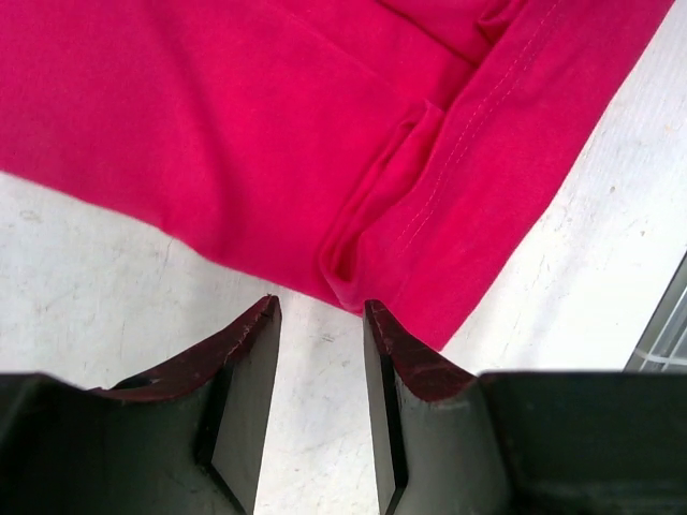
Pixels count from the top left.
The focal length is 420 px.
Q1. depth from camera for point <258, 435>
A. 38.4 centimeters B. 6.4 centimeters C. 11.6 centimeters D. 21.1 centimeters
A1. C

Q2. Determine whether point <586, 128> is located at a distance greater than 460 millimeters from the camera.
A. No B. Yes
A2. A

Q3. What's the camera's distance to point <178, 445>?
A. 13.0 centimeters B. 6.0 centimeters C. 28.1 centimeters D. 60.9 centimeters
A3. B

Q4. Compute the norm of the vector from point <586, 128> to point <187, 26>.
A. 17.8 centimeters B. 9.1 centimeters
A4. A

